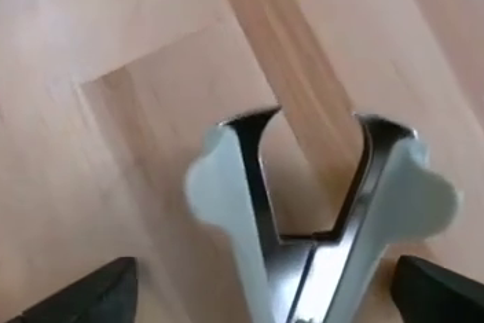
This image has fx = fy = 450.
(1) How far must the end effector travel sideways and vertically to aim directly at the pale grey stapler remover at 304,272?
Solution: 0.005 m to the right, 0.005 m up
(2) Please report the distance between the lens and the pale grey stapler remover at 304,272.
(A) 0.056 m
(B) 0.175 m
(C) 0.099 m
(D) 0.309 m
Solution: C
